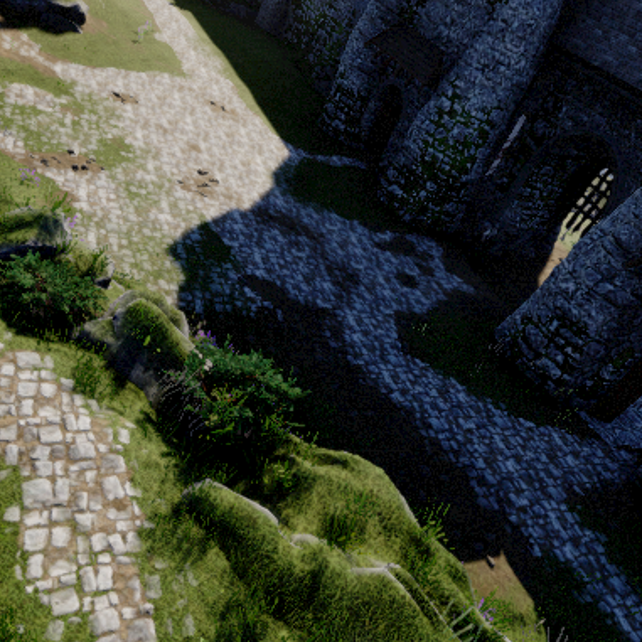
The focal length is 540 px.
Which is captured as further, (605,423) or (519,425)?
(605,423)

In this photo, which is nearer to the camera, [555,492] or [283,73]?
[555,492]

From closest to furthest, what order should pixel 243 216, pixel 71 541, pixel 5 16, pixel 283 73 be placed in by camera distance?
pixel 71 541, pixel 243 216, pixel 5 16, pixel 283 73

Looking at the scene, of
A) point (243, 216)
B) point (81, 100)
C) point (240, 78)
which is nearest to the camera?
point (243, 216)

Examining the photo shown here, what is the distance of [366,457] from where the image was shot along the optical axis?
14.1 metres

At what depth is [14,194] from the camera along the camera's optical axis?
16.0 m

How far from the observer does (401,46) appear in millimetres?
29330

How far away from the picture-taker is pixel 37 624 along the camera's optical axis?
5.96 metres

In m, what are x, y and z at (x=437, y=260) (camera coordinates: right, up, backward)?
(5.17, 2.52, -26.02)

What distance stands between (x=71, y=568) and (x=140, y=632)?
1.30 metres

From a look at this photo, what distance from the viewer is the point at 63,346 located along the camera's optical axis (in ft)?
33.2

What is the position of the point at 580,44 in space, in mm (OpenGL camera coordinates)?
(10278, 10791, -24979)

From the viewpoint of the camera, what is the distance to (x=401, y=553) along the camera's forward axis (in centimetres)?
886

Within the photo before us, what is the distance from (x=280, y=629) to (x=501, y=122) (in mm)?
24939

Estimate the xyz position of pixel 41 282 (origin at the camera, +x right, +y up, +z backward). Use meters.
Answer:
(-5.66, 0.73, -10.63)

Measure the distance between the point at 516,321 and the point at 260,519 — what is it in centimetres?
1599

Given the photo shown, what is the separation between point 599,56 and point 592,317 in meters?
11.4

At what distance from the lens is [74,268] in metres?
12.1

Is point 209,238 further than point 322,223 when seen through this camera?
No

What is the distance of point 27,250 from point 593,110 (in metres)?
22.8

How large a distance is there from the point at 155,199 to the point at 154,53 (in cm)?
1728

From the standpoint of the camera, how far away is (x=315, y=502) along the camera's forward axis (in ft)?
30.3

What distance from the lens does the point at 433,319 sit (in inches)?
845
